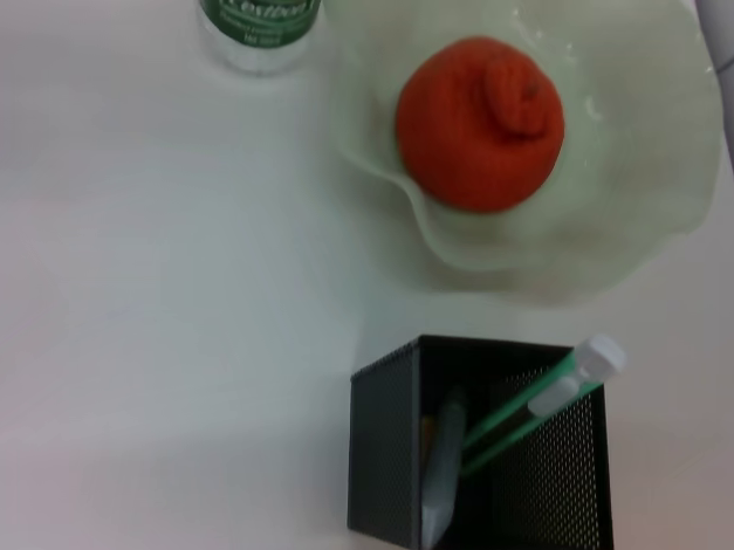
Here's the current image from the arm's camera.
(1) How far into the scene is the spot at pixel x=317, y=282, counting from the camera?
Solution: 357 millimeters.
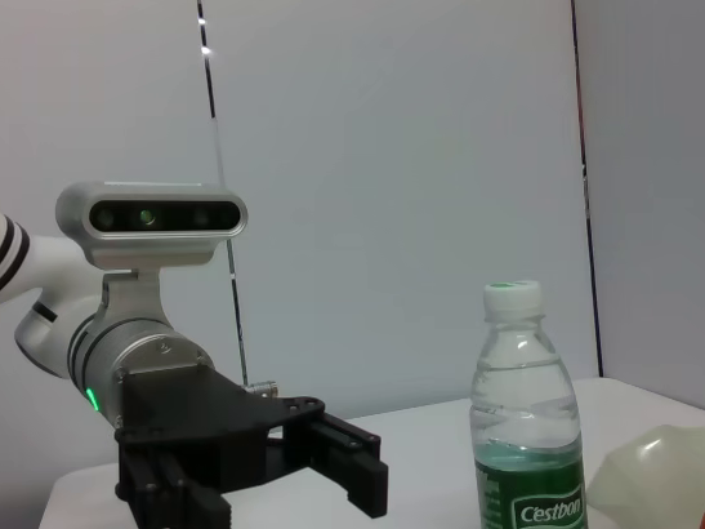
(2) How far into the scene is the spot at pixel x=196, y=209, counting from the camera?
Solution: 401 millimeters.
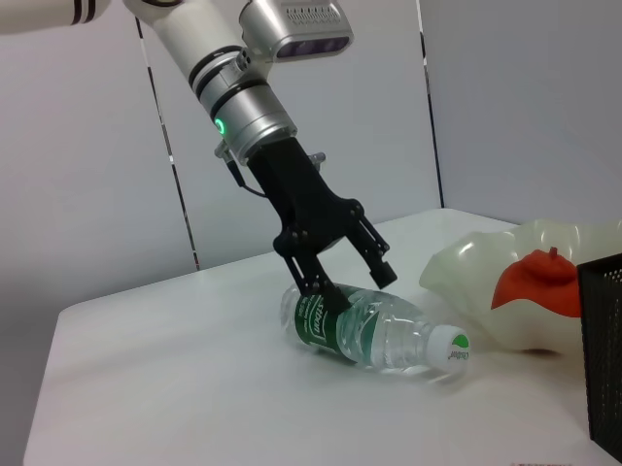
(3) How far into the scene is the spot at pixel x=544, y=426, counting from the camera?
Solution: 370 millimeters.
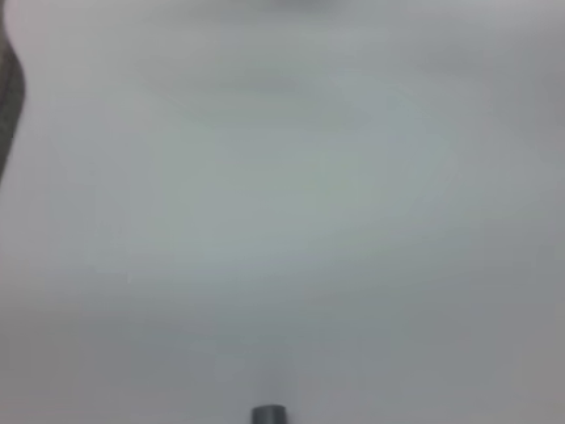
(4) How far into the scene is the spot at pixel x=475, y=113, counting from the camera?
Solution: 326 millimeters.
